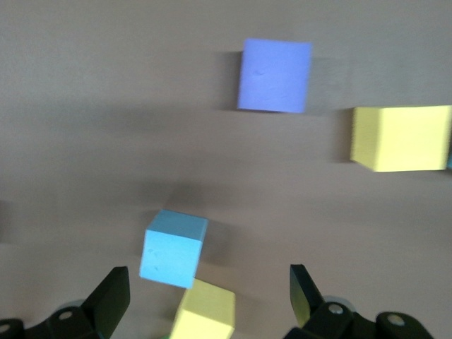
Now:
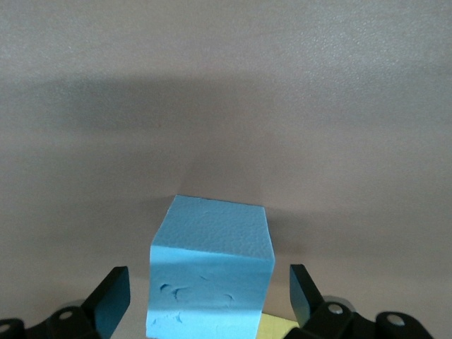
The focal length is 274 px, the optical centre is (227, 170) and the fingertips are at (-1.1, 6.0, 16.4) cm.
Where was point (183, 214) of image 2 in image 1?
[163, 218]
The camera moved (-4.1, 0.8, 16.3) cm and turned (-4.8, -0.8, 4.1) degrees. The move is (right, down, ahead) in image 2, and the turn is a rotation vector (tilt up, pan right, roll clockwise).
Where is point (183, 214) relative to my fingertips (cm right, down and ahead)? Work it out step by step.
Same point in image 1: (163, 218)
Lens distortion: small
Corrected for the turn = (163, 218) rotated by (4.8, 0.8, -4.1) degrees = (170, 199)
Shift in y = 199 - 214 = -15 px
Pixels from centre = 199 - 170 = 29 px
Depth = (focal length · move down - pixels from centre · move ahead) / shift = (274 · 0.8 - 29 · 16.3) / (-15) = (219.2 - 472.7) / (-15) = -253.5 / (-15) = 16.9 cm
Right of the camera = (x - centre x) · depth / focal length = (183 - 227) · 16.9 / 274 = -2.7 cm
Down from the camera = (y - centre y) · depth / focal length = (214 - 170) · 16.9 / 274 = 2.7 cm
From the fingertips = (right, down, depth) - fingertips = (-2.7, 2.7, 16.9) - (-1.1, 6.0, 16.4) = (-1.6, -3.3, 0.5) cm
Between the fingers? no
